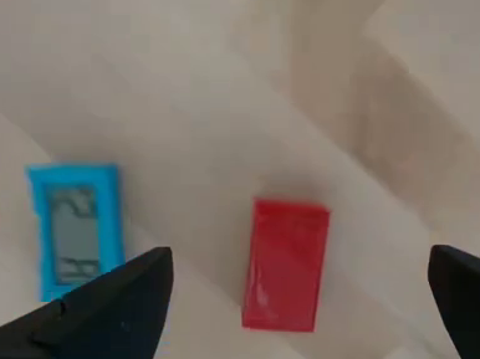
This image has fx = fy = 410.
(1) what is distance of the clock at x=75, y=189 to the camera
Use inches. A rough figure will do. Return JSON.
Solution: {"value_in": 7}
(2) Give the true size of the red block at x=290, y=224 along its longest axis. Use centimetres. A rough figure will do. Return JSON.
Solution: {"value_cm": 6}
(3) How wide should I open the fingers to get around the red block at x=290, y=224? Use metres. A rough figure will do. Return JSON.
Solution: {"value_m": 0.03}
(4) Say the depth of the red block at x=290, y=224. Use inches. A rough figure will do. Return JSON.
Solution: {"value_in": 7}
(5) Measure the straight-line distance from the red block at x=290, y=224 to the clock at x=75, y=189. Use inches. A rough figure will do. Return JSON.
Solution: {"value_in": 4}
